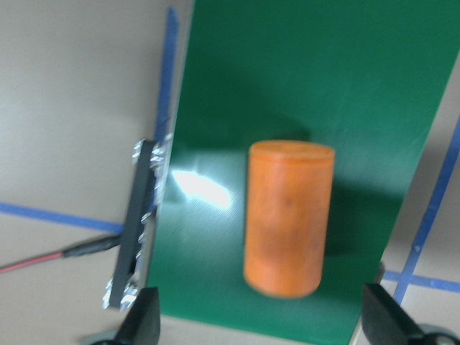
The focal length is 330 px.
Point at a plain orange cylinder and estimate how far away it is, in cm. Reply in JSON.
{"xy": [289, 215], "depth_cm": 18.1}
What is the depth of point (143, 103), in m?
0.269
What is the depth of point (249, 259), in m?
0.203
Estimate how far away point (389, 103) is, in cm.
19.8
